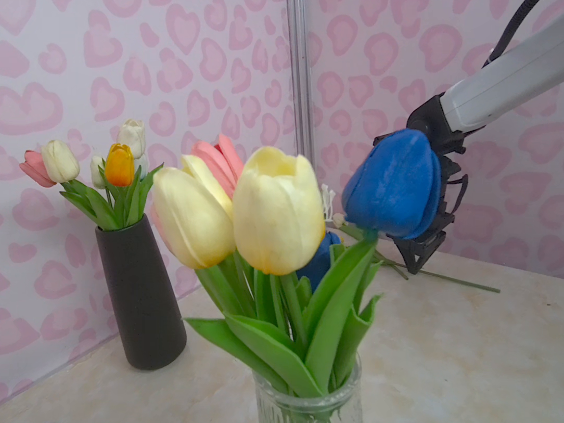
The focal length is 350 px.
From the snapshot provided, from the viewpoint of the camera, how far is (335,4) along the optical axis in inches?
31.69

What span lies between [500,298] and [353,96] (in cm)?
47.6

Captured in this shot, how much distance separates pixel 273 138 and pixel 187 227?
743 mm

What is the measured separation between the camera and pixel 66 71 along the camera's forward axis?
50.5cm

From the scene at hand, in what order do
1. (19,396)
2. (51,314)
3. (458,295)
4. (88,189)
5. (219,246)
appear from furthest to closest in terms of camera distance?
(458,295), (51,314), (19,396), (88,189), (219,246)

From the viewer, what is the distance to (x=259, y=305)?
19.6cm

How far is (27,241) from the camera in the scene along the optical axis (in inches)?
18.84

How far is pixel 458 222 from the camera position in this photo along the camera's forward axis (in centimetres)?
77.4

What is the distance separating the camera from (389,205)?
0.153m

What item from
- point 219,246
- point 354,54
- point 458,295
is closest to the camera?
point 219,246

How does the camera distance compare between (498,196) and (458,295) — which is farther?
(498,196)

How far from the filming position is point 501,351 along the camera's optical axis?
49.0 centimetres

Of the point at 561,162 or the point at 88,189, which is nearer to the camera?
the point at 88,189

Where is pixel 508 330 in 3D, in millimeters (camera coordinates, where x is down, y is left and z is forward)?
(157, -308, 525)

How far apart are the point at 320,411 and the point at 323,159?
77.7cm

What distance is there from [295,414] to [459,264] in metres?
0.594

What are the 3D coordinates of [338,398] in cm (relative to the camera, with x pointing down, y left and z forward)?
(9.7, -3.0, 19.1)

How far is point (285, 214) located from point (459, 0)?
709mm

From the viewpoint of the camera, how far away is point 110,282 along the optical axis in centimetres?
44.3

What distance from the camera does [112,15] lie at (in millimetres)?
553

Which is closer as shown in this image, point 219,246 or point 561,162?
point 219,246

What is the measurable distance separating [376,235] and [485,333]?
45.8cm

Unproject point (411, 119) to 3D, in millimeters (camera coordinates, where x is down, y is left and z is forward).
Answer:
(-118, -177, 544)
